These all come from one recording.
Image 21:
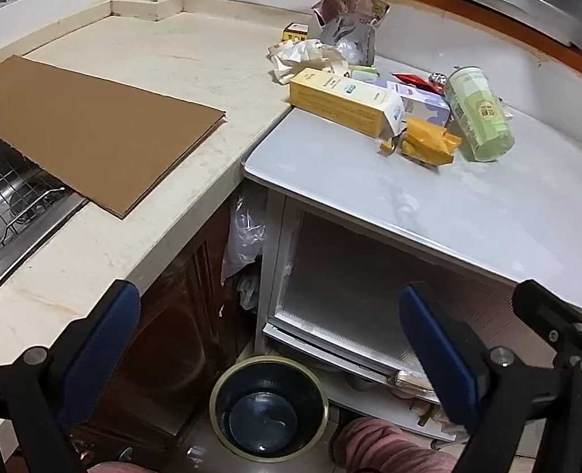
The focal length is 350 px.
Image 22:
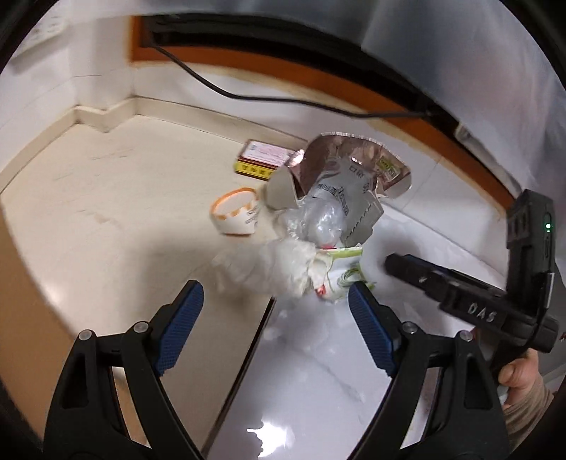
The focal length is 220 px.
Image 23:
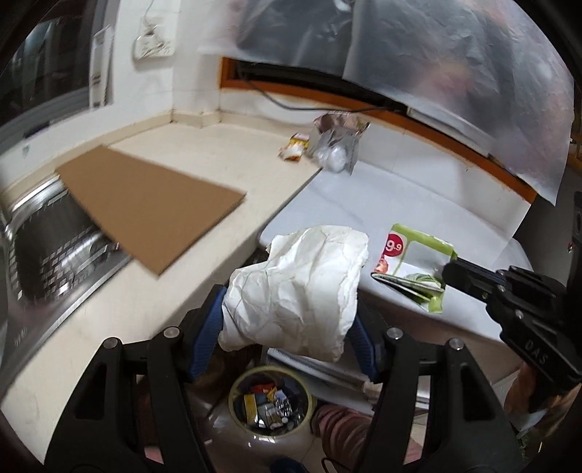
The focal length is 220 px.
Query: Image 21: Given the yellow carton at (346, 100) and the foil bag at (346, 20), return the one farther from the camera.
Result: Probably the foil bag.
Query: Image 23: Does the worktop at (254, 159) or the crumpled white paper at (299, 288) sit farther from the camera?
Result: The worktop, by depth.
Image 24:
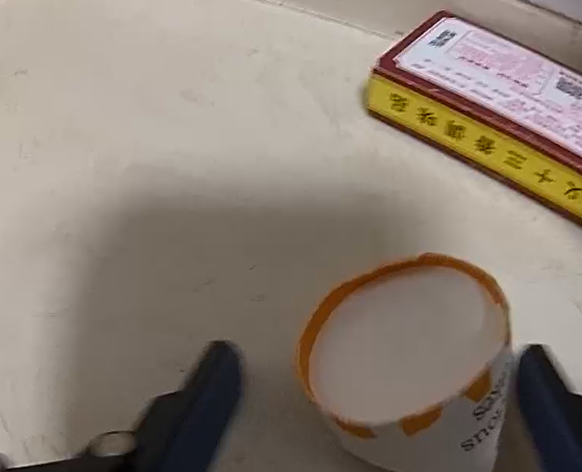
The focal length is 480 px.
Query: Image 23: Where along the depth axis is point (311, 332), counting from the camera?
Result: Roughly 3.5 inches.
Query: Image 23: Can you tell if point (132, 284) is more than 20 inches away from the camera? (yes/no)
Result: No
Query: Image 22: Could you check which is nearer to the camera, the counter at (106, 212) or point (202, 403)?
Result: Going with point (202, 403).
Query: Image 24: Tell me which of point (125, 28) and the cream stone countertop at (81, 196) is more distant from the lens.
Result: It's point (125, 28).
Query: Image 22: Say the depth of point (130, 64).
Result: Estimated at 10.4 inches.
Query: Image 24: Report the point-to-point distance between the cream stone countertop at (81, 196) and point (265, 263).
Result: It's about 2.6 inches.
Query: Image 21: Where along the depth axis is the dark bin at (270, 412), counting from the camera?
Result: Estimated at 35.0 inches.
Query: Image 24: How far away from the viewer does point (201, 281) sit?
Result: About 5.2 inches.
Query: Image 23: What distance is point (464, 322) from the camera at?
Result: Depth: 8.0 inches.
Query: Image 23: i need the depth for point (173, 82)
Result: Its depth is about 22.8 inches.
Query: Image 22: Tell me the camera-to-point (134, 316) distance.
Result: Estimated at 5.8 inches.
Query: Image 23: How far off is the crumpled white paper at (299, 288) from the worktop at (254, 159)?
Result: Straight line: 16.2 inches.
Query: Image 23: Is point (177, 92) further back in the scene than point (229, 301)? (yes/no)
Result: Yes
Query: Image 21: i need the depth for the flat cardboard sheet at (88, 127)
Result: Close to 13.2 inches.
